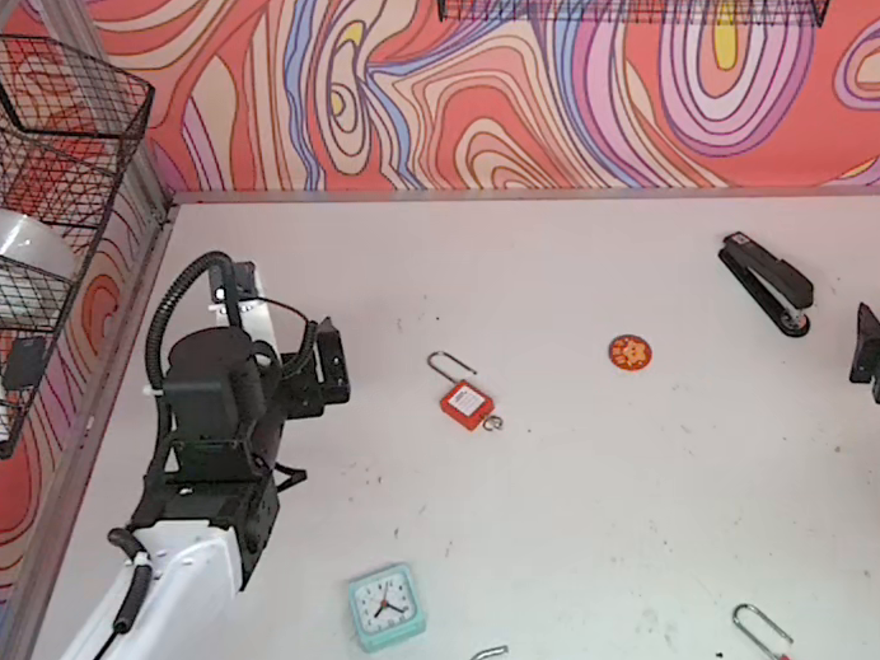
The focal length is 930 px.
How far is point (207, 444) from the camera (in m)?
0.644
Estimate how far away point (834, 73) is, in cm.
116.0
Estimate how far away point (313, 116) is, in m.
1.182
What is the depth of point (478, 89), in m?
1.162
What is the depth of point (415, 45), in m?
1.110
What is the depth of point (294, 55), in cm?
111.9
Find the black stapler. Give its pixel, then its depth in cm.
(785, 293), 108.3 cm
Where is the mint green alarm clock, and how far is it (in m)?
(388, 612), 0.858 m
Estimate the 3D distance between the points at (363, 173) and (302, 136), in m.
0.093
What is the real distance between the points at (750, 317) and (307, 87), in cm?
61.3
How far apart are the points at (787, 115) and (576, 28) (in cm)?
30.4
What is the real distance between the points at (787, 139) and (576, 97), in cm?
28.9
